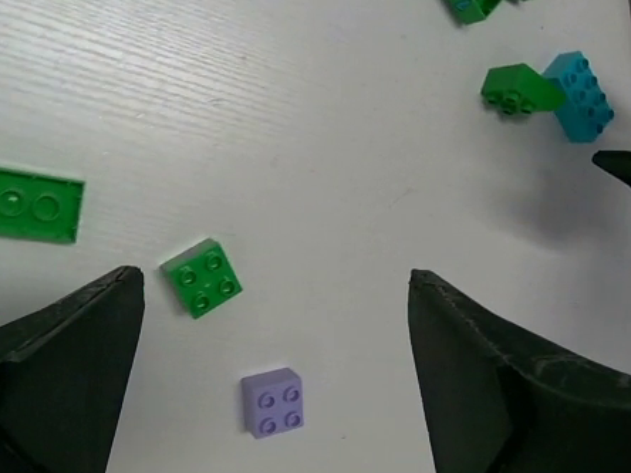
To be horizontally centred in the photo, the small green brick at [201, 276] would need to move right.
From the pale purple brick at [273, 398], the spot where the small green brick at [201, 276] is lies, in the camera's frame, 0.038m left, 0.074m up and 0.024m back.
